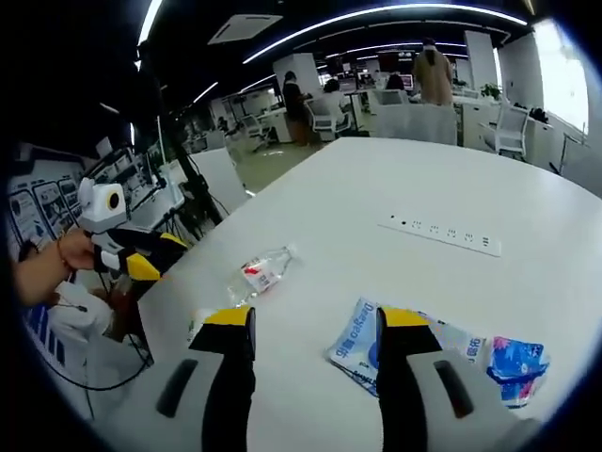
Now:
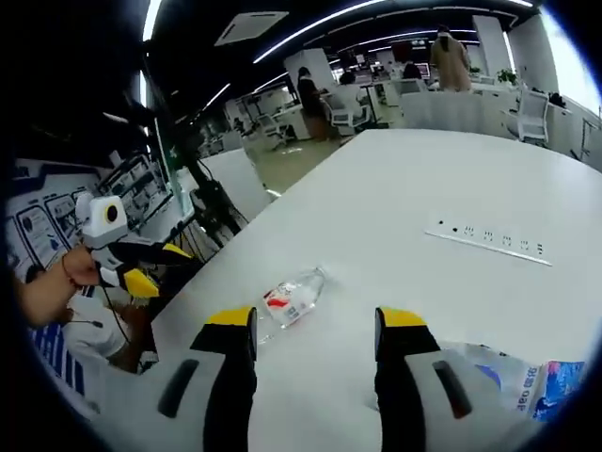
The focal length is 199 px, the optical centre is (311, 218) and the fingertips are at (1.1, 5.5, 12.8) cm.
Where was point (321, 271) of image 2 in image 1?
[288, 250]
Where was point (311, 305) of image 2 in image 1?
[279, 276]
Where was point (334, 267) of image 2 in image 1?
[301, 247]
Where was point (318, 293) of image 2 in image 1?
[284, 267]
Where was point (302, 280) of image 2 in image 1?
[272, 255]
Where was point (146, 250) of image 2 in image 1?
[144, 237]
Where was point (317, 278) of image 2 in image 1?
[284, 255]
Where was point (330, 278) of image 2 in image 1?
[296, 256]
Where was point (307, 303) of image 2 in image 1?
[275, 274]
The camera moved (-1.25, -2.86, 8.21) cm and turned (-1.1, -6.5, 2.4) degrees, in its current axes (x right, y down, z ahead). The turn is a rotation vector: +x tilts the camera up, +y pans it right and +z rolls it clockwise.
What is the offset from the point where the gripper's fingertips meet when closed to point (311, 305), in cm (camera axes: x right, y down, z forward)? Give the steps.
Match in image 1: (279, 276)
Lens distortion: too large to triangulate
Estimated depth: about 28.3 cm
Right of the camera: about 0.0 cm
Down from the camera: about 13.2 cm
From the fingertips = (right, down, depth) - fingertips = (0.0, 13.2, 28.3) - (1.1, 5.5, 12.8) = (-1.1, 7.7, 15.5) cm
Is that point where the fingertips would close? no
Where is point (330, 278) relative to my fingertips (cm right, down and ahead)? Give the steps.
Match in image 1: (296, 256)
Lens distortion: small
Corrected for the turn = (296, 256) rotated by (1.1, 6.5, -2.4) degrees = (320, 252)
Parallax in y = 252 - 278 = -26 px
Pixels from centre = 252 - 218 = 34 px
Depth = (focal length * move down - pixels from centre * move ahead) / parallax = (199 * (-2.86) - 34 * 8.21) / (-26) = (-569.14 - 279.14) / (-26) = -848.28 / (-26) = 32.6 cm
Right of the camera: about 3.2 cm
Down from the camera: about 10.0 cm
From the fingertips = (right, down, depth) - fingertips = (3.2, 10.0, 32.6) - (1.1, 5.5, 12.8) = (2.1, 4.5, 19.8) cm
Is that point where the fingertips would close? no
